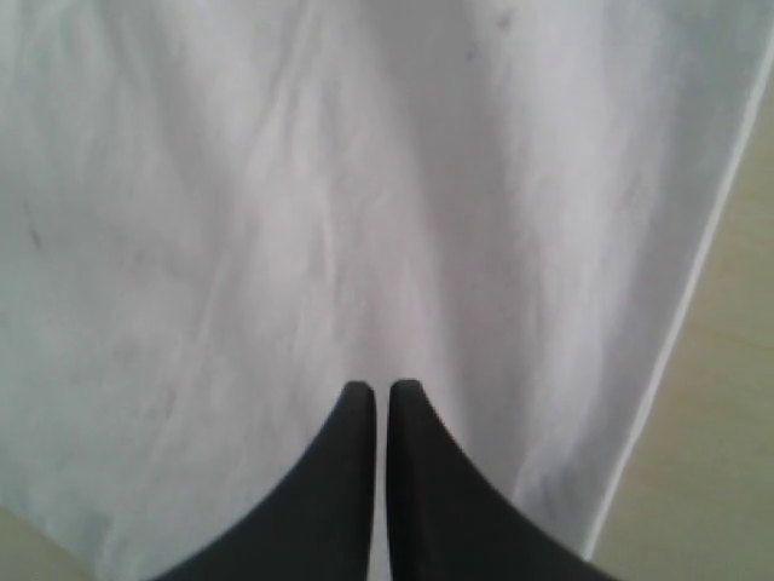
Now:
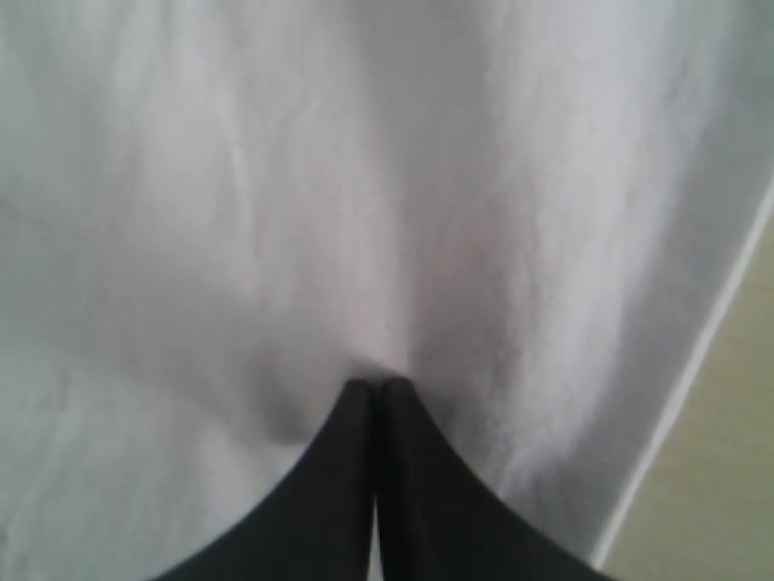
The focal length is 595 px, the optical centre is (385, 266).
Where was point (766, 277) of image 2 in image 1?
[704, 318]
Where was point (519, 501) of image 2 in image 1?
[530, 489]
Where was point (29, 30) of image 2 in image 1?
[189, 134]
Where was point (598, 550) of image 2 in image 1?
[591, 529]
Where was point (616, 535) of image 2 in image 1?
[604, 517]
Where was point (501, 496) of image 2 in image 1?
[516, 485]
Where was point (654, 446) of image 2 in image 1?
[631, 444]
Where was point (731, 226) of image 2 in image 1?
[678, 281]
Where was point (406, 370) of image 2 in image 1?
[446, 384]
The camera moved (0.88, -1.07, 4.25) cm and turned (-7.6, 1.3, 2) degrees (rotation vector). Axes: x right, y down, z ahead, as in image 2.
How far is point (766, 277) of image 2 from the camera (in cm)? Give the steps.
In image 1: (704, 318)
Lens distortion: small
Without the rotation = (704, 318) rotated by (7.6, -1.3, -2) degrees = (687, 228)
Parallax in x = 687 − 766 = -79 px
Pixels from centre = 687 − 385 = 302 px
Depth = (focal length × move right − pixels from centre × move ahead) ÷ parallax = (595 × 0.88 − 302 × 4.25) ÷ (-79) = (523.6 − 1283.5) ÷ (-79) = -759.9 ÷ (-79) = 9.6 cm
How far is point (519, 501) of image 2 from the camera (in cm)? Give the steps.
In image 1: (530, 489)
Lens distortion: small
Without the rotation = (530, 489) rotated by (7.6, -1.3, -2) degrees = (516, 397)
Parallax in y = 397 − 501 = -104 px
Pixels from centre = 397 − 266 = 131 px
Depth = (focal length × move down − pixels from centre × move ahead) ÷ parallax = (595 × (-1.07) − 131 × 4.25) ÷ (-104) = (-636.65 − 556.75) ÷ (-104) = -1193.4 ÷ (-104) = 11.5 cm
